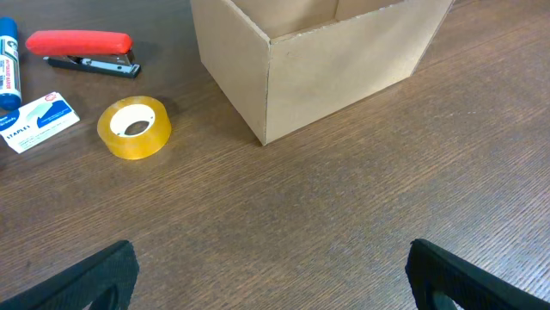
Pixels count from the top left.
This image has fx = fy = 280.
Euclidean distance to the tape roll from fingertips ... 20.3 cm
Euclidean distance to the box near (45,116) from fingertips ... 24.4 cm
